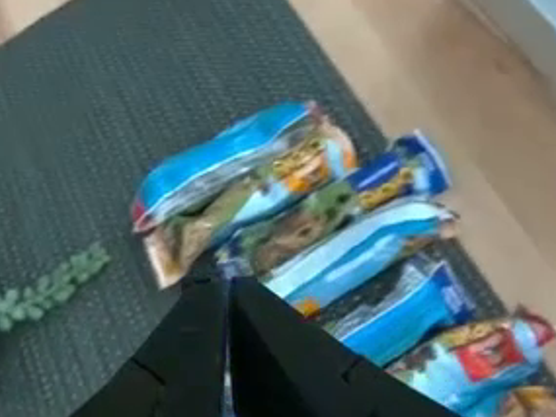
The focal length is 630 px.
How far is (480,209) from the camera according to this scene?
0.361 m

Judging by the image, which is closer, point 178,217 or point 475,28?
point 178,217

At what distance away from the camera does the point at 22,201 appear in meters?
0.420

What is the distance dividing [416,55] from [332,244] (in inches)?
5.45

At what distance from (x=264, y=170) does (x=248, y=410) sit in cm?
28.5

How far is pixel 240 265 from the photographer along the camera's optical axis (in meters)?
0.358

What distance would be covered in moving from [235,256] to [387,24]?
0.178 m

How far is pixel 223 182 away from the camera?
37.3cm

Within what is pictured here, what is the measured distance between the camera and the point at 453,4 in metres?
0.407

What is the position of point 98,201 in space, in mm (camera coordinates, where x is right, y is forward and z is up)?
(-119, 408, 5)

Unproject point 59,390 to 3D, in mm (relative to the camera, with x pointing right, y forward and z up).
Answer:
(-131, 367, -110)

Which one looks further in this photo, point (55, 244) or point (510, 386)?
point (55, 244)

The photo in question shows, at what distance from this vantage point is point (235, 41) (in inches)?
16.93

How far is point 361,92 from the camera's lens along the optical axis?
1.309 ft

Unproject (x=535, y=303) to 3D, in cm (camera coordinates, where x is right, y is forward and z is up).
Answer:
(12.6, 34.1, -4.7)

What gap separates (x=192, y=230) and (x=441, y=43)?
188 millimetres

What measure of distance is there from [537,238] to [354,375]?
0.304 meters

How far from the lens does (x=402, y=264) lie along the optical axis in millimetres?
341

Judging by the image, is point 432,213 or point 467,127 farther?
point 467,127

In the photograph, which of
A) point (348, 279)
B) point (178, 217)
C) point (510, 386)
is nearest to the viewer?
point (510, 386)

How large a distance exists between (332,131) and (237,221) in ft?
0.248

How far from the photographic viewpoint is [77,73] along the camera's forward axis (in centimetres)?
44.9

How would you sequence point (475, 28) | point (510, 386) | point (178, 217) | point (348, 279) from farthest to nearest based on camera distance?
point (475, 28), point (178, 217), point (348, 279), point (510, 386)
